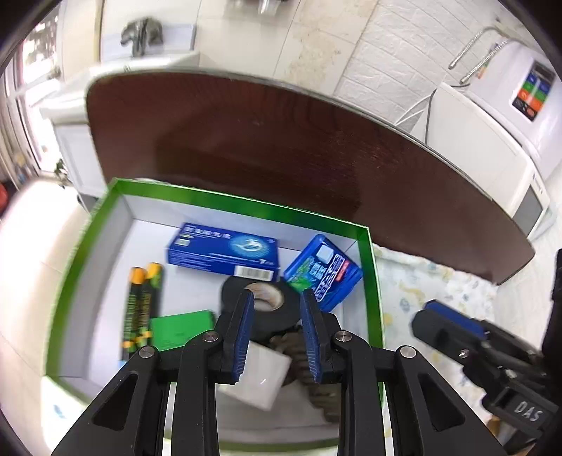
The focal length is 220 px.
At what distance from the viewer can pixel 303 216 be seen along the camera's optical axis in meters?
0.21

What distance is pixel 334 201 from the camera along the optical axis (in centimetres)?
22.4

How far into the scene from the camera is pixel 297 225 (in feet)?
0.71

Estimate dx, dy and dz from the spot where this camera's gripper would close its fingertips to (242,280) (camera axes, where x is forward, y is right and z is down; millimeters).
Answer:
(59, -33, 2)

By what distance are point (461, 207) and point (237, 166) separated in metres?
0.27

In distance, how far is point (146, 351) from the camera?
2.46 inches

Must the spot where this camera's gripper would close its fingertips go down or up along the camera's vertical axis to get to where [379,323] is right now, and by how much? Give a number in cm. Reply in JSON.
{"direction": "down", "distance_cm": 3.8}

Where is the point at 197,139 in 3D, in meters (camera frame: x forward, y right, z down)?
(0.178, -0.078, -0.095)

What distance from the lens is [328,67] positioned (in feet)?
1.56

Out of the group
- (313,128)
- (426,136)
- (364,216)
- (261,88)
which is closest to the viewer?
(261,88)

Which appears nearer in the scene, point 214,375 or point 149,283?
point 214,375

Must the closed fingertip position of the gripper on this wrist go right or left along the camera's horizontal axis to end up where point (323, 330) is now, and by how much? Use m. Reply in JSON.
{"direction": "right", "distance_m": 0.018}

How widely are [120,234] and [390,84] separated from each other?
0.77 meters

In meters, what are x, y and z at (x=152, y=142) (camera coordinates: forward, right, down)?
(0.180, -0.132, -0.101)

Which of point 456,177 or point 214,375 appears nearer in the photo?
point 214,375

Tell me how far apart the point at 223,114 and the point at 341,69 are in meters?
0.56

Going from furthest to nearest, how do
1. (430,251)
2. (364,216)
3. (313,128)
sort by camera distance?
(430,251)
(364,216)
(313,128)

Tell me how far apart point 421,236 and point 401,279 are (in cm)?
6.9

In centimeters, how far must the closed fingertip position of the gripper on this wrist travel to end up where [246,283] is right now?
6.4

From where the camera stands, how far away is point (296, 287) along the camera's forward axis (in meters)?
0.19

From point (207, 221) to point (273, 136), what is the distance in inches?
4.42

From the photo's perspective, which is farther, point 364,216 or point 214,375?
point 364,216

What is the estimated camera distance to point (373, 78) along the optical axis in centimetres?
47.6

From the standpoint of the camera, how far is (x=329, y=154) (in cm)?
17.9

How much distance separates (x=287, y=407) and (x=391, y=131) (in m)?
0.26

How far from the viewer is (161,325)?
156 mm

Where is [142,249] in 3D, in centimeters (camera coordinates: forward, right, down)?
(20.7, -15.3, 1.1)
